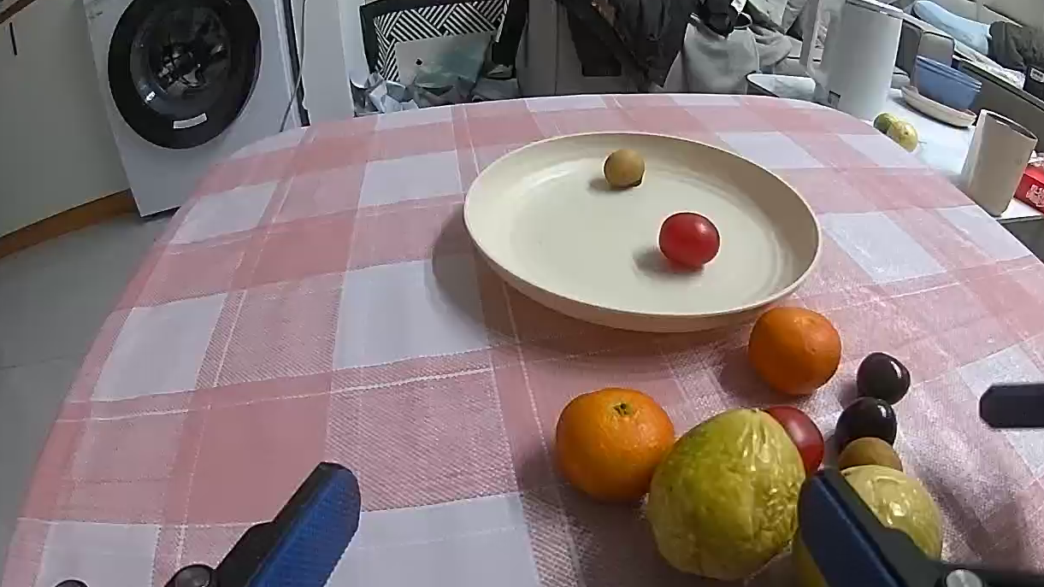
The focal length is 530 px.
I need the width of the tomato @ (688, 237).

1.2 inches

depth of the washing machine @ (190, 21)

38.5 inches

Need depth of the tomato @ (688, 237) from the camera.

10.1 inches

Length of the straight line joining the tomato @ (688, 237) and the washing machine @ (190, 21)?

60.4 inches

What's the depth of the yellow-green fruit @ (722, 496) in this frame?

5.0 inches

